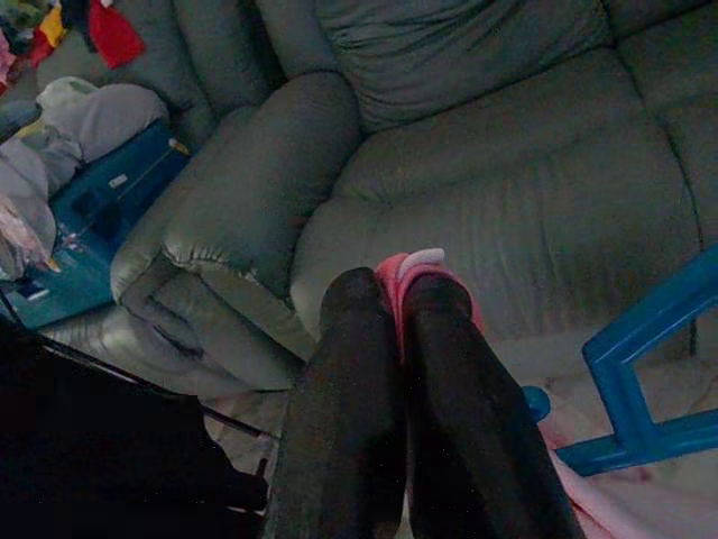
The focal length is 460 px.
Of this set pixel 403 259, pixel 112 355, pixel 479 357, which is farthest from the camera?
pixel 112 355

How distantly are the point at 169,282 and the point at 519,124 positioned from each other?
65.6cm

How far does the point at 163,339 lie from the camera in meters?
0.94

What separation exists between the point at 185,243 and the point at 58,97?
644 mm

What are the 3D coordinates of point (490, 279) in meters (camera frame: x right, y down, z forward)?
(0.157, 0.008, 0.551)

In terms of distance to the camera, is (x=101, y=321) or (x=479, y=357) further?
(x=101, y=321)

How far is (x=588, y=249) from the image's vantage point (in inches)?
19.53

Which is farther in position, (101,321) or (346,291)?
(101,321)

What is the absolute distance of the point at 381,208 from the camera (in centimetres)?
71.5

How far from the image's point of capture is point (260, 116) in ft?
2.95

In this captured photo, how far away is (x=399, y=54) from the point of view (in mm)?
865

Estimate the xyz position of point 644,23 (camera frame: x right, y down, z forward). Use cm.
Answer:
(46.3, -40.8, 73.7)

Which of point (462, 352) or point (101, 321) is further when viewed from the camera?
point (101, 321)

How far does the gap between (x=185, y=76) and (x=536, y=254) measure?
3.346 ft

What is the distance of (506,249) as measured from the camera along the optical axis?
0.54m

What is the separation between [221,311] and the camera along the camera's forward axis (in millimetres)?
877

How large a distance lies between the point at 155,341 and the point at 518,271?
74.5cm

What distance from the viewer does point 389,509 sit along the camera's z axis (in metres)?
0.06

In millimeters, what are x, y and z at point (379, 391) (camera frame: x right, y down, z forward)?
(3, 16, 61)

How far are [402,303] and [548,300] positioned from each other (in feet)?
1.65

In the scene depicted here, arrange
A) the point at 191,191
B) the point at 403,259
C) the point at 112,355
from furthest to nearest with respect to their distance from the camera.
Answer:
the point at 112,355 → the point at 191,191 → the point at 403,259

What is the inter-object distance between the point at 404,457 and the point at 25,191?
3.261ft

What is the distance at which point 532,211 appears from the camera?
53.1cm
